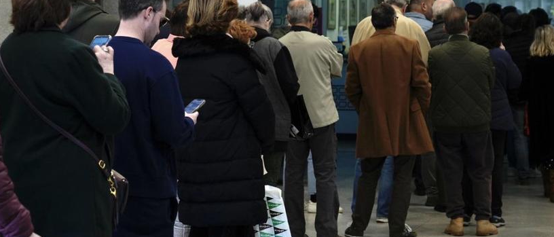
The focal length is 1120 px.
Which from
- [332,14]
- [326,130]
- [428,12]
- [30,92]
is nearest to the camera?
[30,92]

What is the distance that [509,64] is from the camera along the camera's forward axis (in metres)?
9.38

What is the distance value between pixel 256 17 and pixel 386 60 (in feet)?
3.25

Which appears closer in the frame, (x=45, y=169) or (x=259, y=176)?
(x=45, y=169)

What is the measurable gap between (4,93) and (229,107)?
163 centimetres

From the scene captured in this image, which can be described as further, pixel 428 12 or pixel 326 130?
pixel 428 12

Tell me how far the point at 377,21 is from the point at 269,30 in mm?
787

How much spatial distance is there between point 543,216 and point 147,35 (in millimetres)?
5861

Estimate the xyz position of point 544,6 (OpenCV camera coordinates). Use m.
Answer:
(3.40, -1.43, 14.51)

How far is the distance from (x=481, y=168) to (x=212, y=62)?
13.2ft

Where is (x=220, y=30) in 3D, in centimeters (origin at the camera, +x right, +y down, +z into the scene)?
(-27, -42, 539)

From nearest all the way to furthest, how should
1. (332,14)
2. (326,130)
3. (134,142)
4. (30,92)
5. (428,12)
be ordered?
(30,92)
(134,142)
(326,130)
(428,12)
(332,14)

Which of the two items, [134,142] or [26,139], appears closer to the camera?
[26,139]

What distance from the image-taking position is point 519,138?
11928mm

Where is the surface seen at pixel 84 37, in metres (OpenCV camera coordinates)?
(-0.91, -0.38, 5.27)

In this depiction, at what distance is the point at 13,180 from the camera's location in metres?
3.89

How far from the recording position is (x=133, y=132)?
15.4 feet

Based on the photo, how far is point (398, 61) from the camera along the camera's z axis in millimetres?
8088

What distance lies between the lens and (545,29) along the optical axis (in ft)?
34.6

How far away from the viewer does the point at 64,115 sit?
12.7ft

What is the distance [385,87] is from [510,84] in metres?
1.77

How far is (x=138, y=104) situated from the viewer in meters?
4.68

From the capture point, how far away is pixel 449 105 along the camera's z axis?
338 inches
